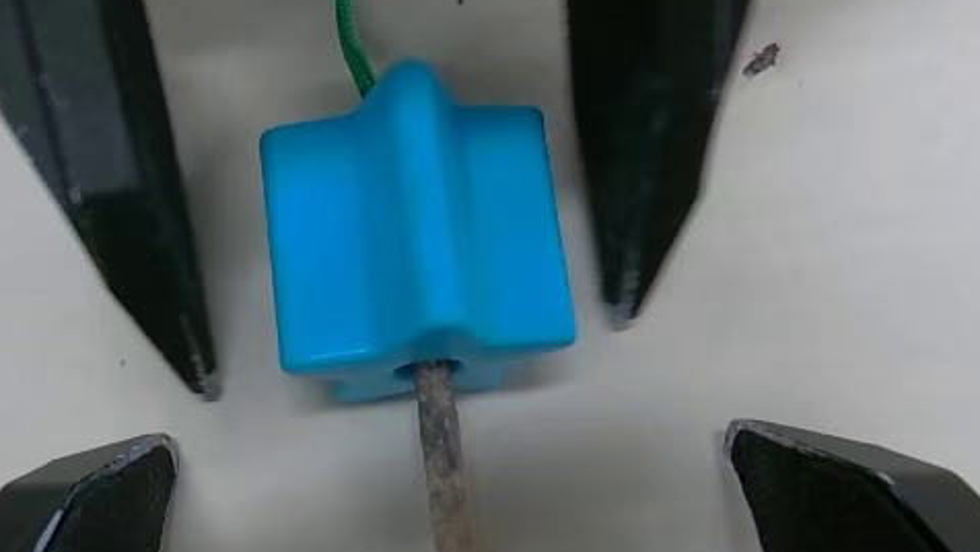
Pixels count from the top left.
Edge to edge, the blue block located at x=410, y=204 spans 3.3 centimeters.
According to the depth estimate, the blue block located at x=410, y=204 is 8.4 centimeters from the camera.
